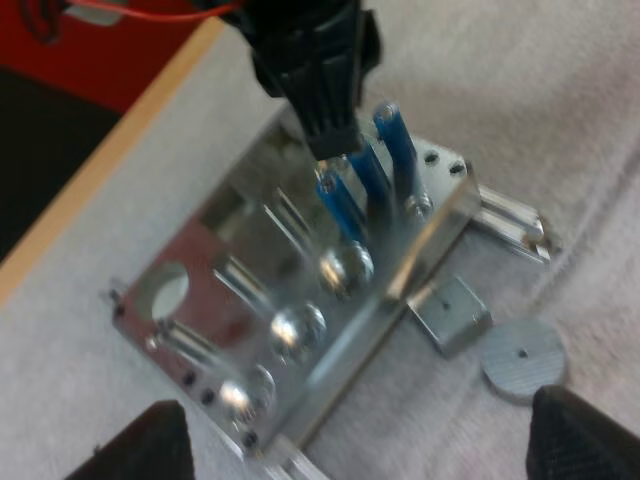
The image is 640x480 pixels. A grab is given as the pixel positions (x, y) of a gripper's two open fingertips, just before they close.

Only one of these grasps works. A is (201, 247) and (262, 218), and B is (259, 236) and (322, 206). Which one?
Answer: B

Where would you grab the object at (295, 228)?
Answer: [[268, 226], [313, 217]]

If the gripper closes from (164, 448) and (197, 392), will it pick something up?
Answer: No

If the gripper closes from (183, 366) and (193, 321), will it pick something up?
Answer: Yes

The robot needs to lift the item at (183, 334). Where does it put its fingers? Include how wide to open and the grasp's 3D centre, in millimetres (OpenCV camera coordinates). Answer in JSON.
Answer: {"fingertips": [[174, 368], [206, 318]], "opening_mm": 39, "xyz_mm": [-97, 63, 417]}

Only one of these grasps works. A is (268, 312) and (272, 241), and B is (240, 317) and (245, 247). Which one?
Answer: B

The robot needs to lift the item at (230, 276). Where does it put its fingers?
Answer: [[223, 303], [260, 261]]

